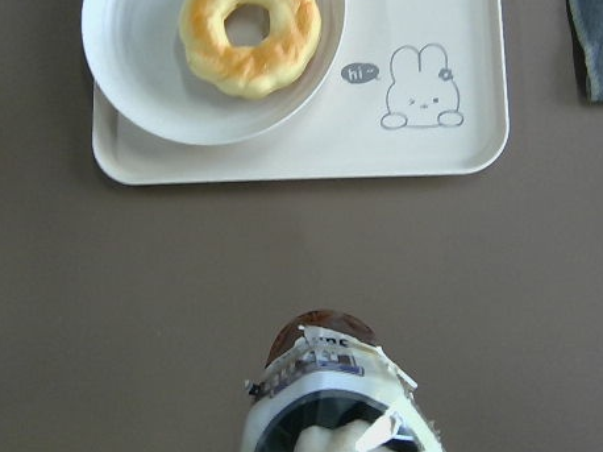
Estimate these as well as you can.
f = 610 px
the drawn rabbit at (424, 98) grasp width: 4.8 centimeters
